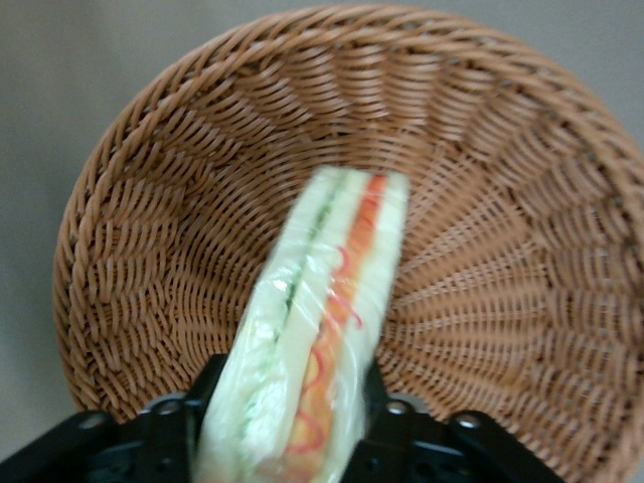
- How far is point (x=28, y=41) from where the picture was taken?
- ~8.9 inches.
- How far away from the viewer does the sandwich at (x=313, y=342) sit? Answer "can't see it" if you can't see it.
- ~5.6 inches.
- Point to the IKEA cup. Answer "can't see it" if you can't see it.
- can't see it
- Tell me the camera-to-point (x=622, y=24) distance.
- ~7.6 inches.
